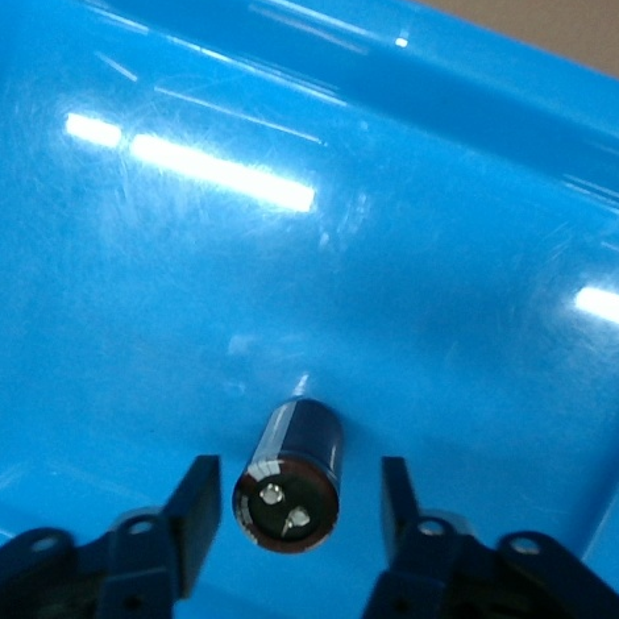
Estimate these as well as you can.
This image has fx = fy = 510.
to reach the capacitor the gripper should move how much each direction in its frame
=> Left: 0 cm / up: 2 cm / back: 3 cm.
